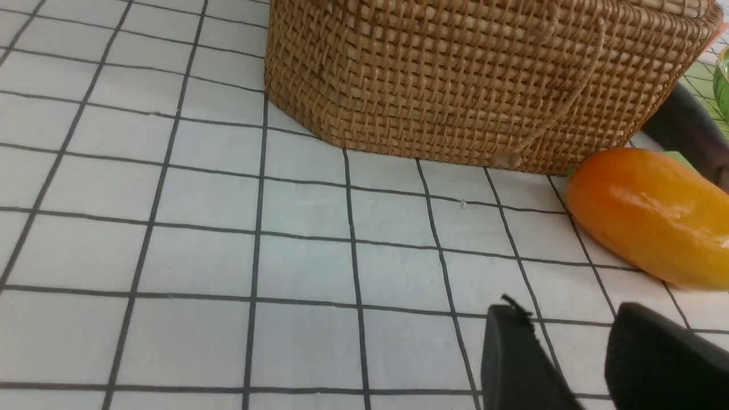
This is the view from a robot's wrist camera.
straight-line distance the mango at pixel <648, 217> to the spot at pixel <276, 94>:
9.0 in
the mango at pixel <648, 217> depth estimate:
11.1 in
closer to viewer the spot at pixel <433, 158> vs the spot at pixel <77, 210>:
The spot at pixel <77, 210>
